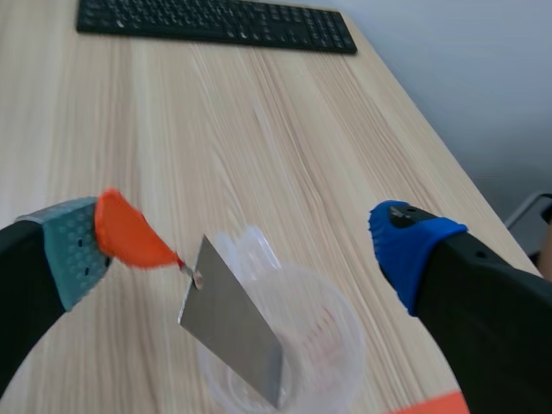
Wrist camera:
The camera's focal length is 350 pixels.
please estimate depth for the black keyboard @ (213, 17)
A rough figure will do. around 0.52 m
What's the distance to the surface at (41, 116) from the camera position? A rough figure will do. around 0.36 m
Compare the surface at (345, 217) with the surface at (417, 144): which one is closer to the camera? the surface at (345, 217)
How far from the camera would you say the surface at (81, 113) is? A rough figure will do. around 0.38 m
From the camera, how far is the surface at (314, 183)? A rough figure will do. around 0.39 m
